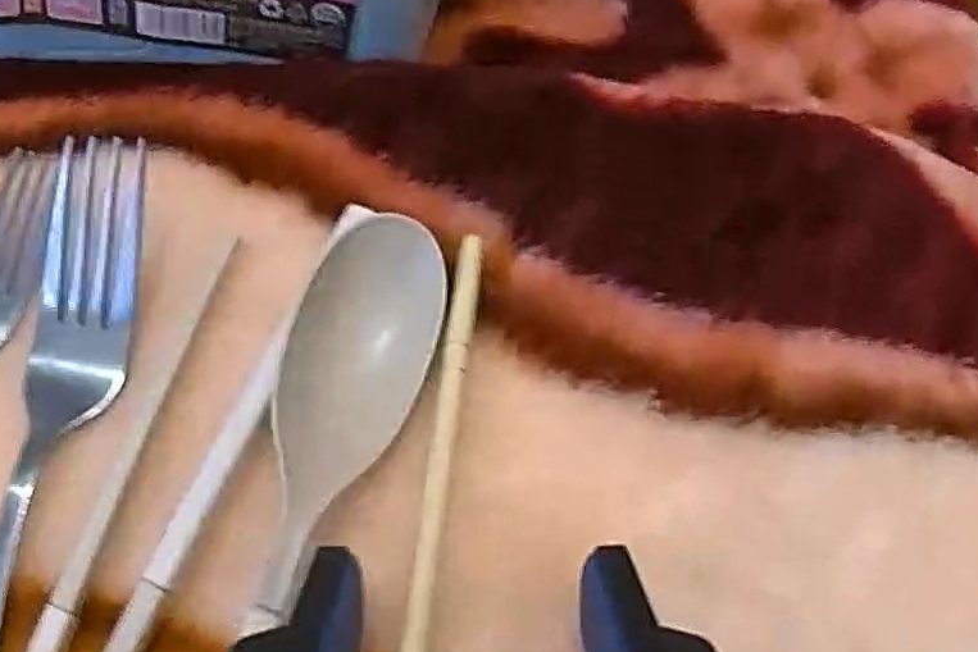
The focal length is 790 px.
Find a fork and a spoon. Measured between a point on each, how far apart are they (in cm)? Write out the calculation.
Fork: pixel (74, 378), depth ≈ 15.3 cm
Spoon: pixel (367, 327), depth ≈ 15.6 cm
Offset in the image plane ≈ 6.4 cm
Depth offset = 15.6 - 15.3 = 0.3 cm
Straight-line distance = √(offset in the image plane² + depth offset²) = √(6.4² + 0.3²) = 6.4 cm
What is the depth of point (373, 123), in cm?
18.4
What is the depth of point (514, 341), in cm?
15.8
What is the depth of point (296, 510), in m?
0.141
